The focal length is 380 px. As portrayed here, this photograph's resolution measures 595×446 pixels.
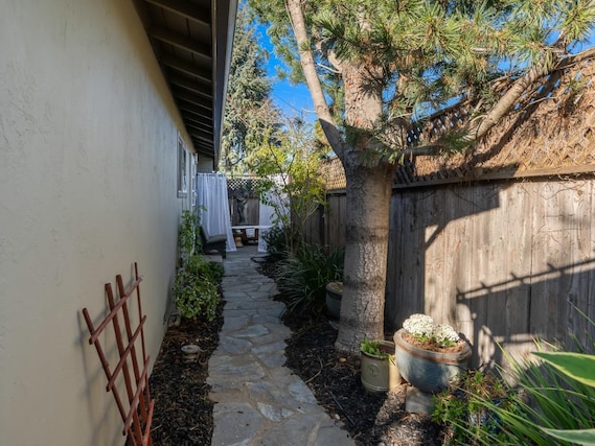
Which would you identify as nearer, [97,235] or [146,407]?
[97,235]

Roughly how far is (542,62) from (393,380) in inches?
95.7

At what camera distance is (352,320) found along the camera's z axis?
141 inches

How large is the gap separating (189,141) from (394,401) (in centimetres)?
703

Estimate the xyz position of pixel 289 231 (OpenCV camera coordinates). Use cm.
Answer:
(-17, 17, 770)

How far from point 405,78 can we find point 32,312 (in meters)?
2.89

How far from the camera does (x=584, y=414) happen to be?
160 centimetres

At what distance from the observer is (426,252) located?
3633 millimetres

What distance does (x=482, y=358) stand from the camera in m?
2.87

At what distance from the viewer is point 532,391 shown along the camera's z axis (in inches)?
60.0

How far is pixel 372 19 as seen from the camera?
2.46m

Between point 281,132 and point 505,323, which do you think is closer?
point 505,323

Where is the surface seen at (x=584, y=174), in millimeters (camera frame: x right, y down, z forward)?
(1643, -276, 2117)

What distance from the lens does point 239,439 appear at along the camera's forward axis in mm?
2500

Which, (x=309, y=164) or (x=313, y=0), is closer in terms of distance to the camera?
(x=313, y=0)

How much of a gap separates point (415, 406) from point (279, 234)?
6.68m

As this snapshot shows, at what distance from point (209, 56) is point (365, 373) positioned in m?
3.15

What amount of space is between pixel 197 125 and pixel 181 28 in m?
4.01

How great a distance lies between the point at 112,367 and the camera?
2137 millimetres

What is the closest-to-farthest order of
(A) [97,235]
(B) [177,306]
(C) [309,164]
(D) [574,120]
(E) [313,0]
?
(A) [97,235] < (D) [574,120] < (E) [313,0] < (B) [177,306] < (C) [309,164]

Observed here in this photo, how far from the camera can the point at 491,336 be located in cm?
279

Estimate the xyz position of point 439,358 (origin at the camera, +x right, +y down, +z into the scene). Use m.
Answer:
(0.97, 0.92, 2.54)

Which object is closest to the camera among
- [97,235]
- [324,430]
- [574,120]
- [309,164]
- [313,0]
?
[97,235]
